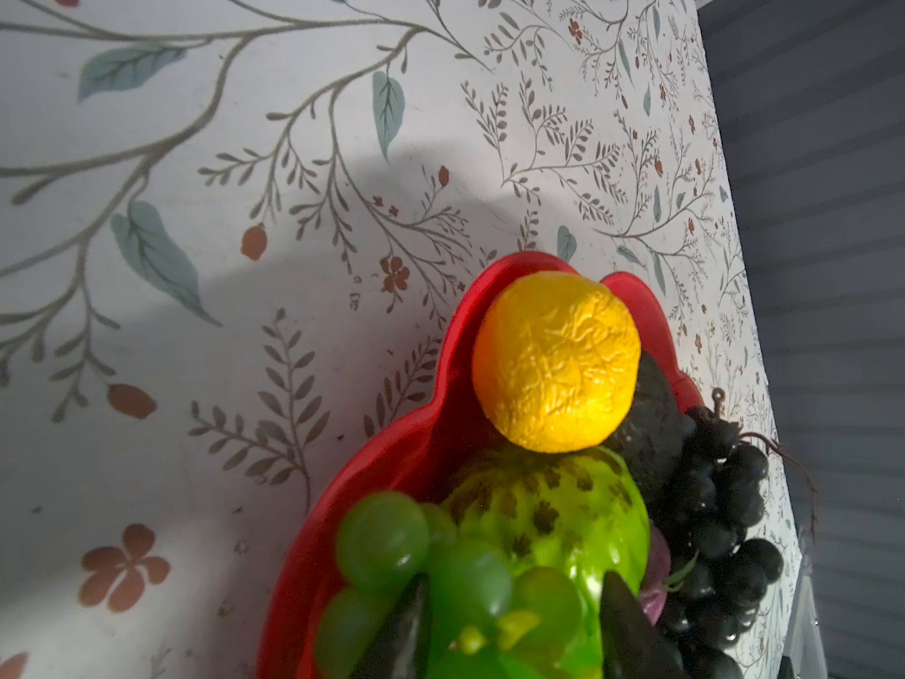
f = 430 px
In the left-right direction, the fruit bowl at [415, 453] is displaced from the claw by 25 mm left.
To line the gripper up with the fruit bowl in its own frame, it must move 12 mm up.
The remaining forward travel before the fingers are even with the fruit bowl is 32 mm.
